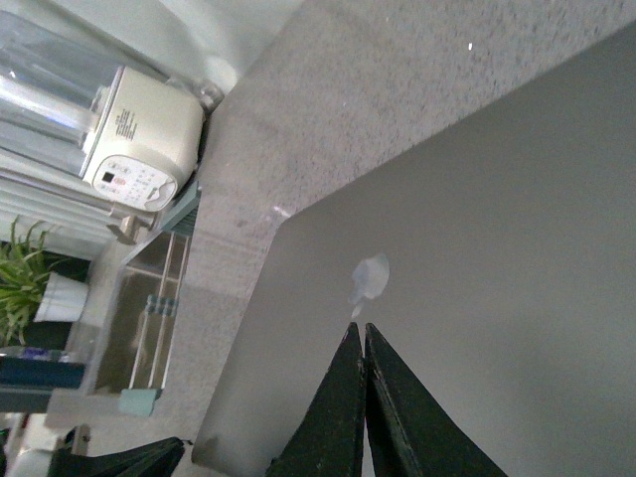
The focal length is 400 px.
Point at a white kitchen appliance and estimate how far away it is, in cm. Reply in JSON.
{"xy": [82, 114], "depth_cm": 62.7}
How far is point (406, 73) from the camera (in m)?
0.313
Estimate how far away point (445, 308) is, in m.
0.208
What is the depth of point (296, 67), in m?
0.504
